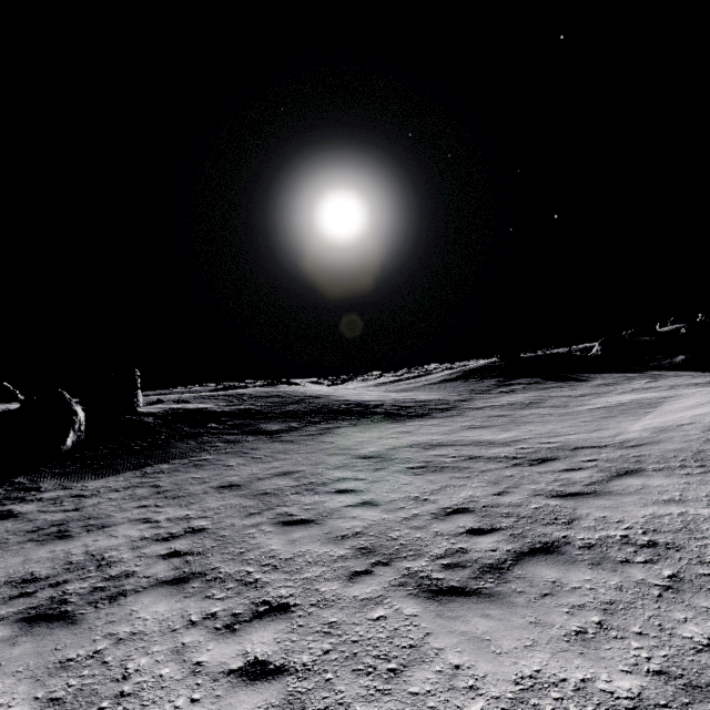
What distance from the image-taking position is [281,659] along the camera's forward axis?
151 inches

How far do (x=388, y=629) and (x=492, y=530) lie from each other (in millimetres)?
2940

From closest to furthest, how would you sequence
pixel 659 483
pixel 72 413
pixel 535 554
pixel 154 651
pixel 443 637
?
pixel 443 637
pixel 154 651
pixel 535 554
pixel 659 483
pixel 72 413

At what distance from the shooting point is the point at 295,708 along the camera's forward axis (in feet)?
10.5

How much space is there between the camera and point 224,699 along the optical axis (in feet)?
11.2

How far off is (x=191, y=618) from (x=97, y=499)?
9.02 meters

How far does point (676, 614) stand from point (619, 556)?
1.15 meters

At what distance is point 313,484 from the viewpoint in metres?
10.4

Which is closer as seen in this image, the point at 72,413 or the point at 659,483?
the point at 659,483

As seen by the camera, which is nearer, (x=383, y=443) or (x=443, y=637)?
(x=443, y=637)

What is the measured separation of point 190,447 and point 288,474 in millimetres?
7937

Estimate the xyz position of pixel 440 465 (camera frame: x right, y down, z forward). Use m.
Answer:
(2.62, 3.36, 10.82)

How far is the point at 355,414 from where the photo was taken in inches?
851

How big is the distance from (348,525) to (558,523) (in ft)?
12.7

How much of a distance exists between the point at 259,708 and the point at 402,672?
53.5 inches

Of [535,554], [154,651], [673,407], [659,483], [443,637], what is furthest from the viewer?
[673,407]

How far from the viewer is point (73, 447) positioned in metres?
17.6

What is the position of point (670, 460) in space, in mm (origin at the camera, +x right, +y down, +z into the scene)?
(7231, 2427, 8133)

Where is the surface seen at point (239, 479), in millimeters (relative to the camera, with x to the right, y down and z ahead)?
(-3804, 4095, 11648)

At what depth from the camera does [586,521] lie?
591 centimetres

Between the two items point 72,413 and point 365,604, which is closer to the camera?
point 365,604

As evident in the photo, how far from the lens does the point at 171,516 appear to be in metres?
9.09

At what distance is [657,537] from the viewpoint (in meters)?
5.06
